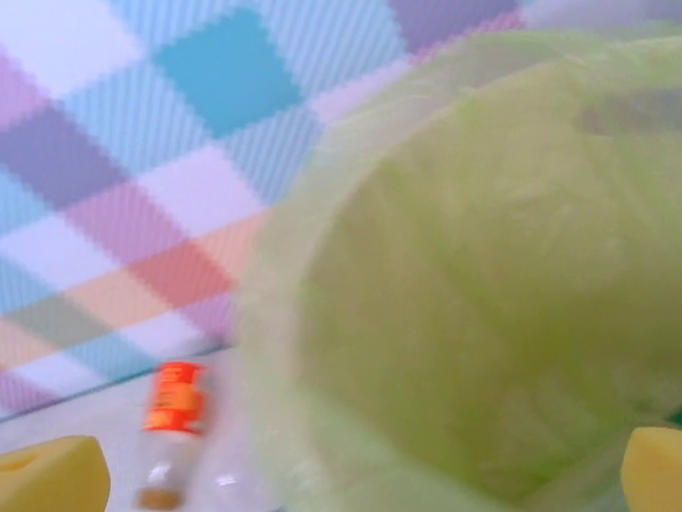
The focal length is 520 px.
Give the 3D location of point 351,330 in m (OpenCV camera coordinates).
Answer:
(0.006, 0.038, 0.263)

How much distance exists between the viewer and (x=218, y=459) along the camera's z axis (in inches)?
21.83

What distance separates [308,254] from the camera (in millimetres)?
240

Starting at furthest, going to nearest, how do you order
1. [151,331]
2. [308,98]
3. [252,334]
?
[151,331], [308,98], [252,334]

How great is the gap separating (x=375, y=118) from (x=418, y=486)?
187 mm

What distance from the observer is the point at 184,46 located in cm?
38.2

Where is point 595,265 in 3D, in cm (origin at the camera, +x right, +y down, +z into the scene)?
(18.3, 0.7, 36.6)

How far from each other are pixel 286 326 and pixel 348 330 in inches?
1.96

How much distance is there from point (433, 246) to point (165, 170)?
272 millimetres

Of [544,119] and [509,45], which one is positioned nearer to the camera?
[509,45]

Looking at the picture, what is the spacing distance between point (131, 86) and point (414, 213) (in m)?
0.26

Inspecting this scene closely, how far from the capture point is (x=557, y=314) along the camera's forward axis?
39.3 cm

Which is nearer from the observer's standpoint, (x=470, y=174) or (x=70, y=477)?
(x=70, y=477)

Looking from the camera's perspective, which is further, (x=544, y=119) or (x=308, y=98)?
(x=308, y=98)

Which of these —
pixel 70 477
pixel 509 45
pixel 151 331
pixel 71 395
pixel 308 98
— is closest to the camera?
pixel 70 477

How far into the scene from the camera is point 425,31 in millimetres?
386

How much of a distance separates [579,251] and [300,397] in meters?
0.25

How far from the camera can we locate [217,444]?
568mm

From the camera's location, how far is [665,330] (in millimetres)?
377

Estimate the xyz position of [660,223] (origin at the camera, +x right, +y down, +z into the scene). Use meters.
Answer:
(0.214, -0.022, 0.339)

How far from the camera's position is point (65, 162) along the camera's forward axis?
0.45m

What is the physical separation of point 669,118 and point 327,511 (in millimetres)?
299

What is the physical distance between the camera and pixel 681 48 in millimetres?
282
